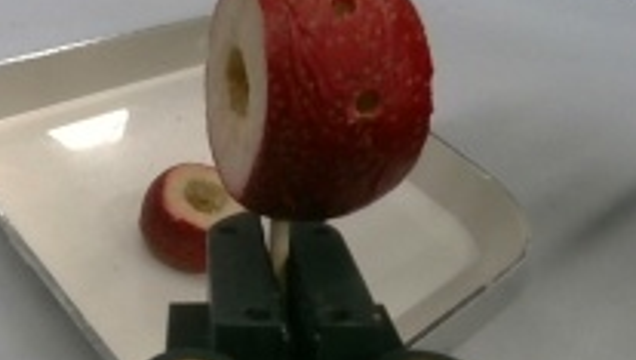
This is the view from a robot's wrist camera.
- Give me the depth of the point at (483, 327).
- 21.2 centimeters
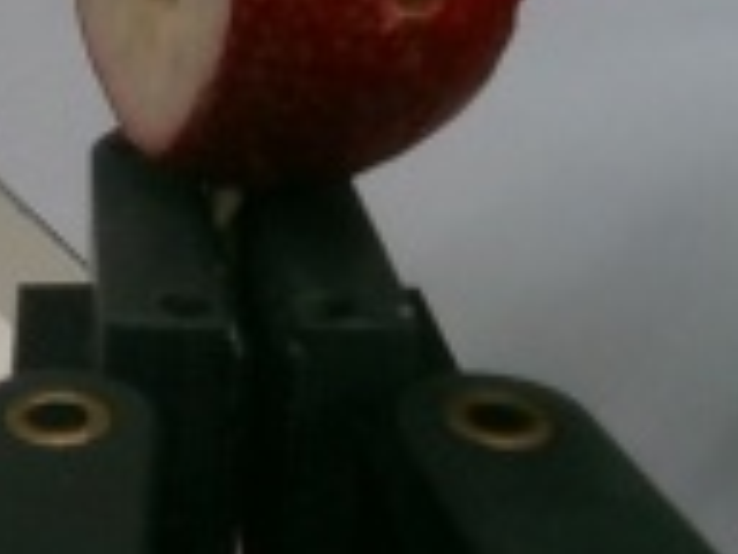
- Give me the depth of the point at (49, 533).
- 6.2 centimeters
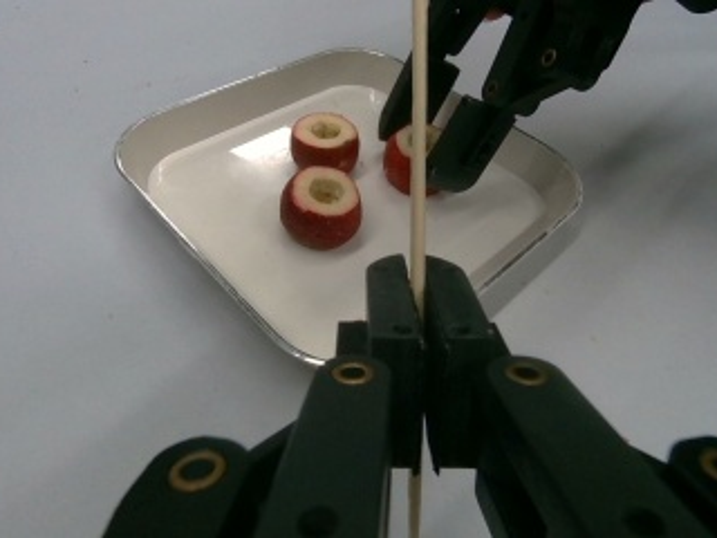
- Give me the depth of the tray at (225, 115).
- 22.5 centimeters
